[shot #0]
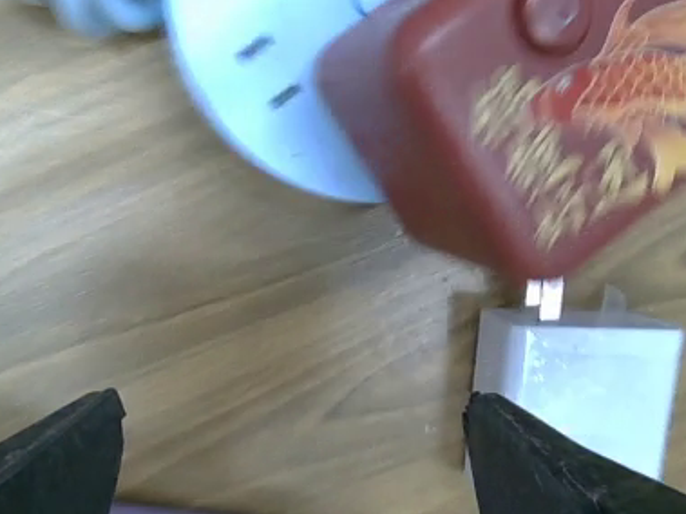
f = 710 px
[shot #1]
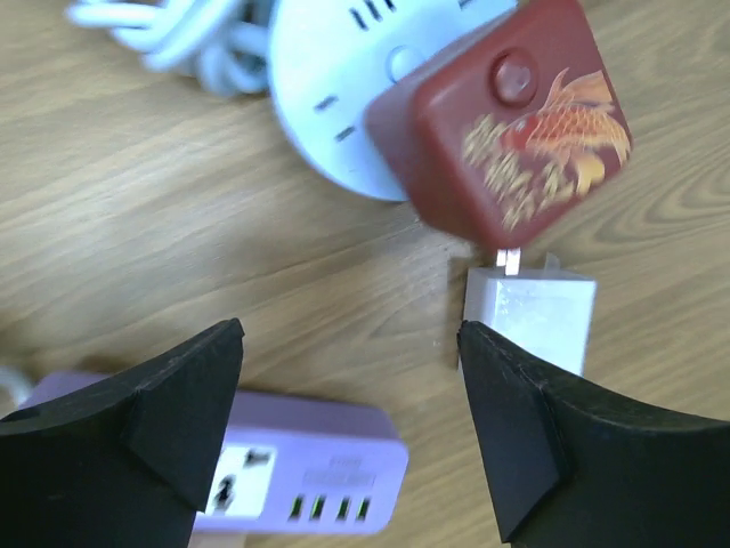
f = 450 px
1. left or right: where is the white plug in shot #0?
right
